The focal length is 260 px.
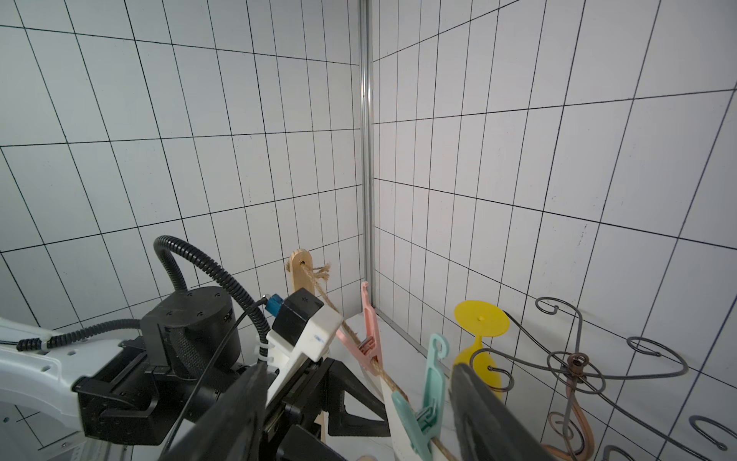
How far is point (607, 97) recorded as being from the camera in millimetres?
359

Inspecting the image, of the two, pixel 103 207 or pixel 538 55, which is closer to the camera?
pixel 538 55

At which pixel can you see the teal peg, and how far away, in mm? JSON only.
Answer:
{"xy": [428, 383], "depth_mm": 163}

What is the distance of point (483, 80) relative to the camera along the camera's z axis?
0.502m

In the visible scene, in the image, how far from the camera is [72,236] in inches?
20.23

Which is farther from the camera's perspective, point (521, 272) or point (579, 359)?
point (521, 272)

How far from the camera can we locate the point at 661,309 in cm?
35.7

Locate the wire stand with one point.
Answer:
(578, 367)

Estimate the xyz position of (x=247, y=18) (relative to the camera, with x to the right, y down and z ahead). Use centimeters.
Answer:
(-25.4, -45.6, 59.3)

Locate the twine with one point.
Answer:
[319, 287]

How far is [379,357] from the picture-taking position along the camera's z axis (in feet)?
0.705

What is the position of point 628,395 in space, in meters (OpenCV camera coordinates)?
(0.429, 0.243, 0.407)

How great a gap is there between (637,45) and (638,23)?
0.024 metres

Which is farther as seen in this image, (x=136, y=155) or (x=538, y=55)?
(x=136, y=155)

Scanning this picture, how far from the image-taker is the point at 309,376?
0.246m

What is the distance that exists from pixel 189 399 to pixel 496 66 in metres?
0.635

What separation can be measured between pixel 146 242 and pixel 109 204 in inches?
3.85

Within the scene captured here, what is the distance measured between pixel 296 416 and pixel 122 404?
17.3 cm

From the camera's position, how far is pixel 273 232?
29.43 inches

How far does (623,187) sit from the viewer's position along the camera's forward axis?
1.192 ft
